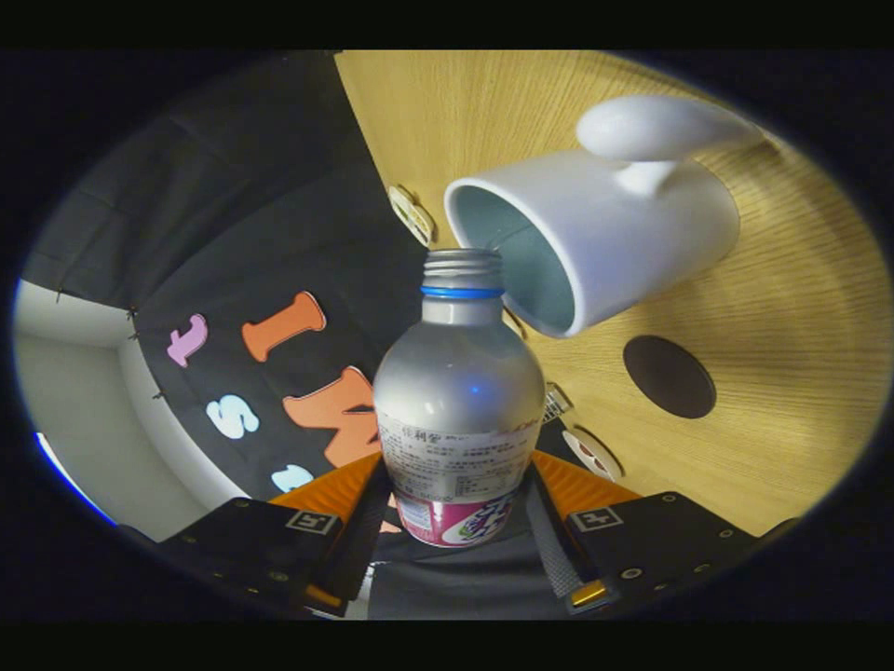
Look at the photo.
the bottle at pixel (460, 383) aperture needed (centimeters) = 6
